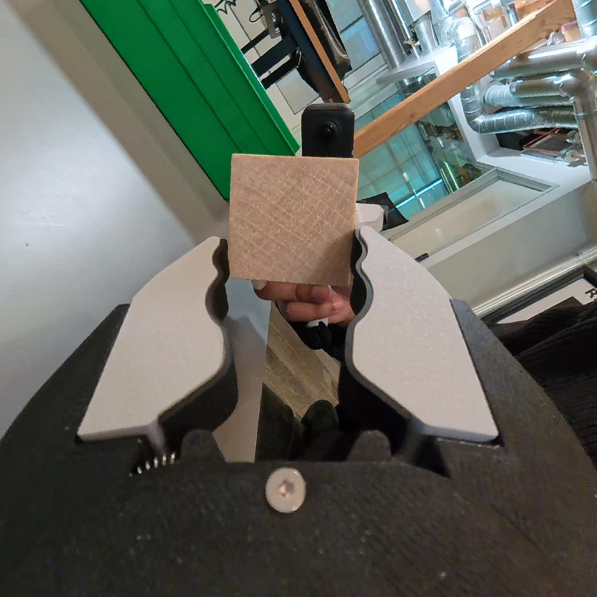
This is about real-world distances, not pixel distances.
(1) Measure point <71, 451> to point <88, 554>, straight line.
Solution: 20 mm
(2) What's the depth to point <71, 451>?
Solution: 61 mm
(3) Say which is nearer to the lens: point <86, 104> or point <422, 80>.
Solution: point <86, 104>
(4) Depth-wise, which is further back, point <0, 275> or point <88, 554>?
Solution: point <0, 275>
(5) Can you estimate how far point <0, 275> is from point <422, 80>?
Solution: 5704 mm
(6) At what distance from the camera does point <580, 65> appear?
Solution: 1971 mm
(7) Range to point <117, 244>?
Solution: 193 mm
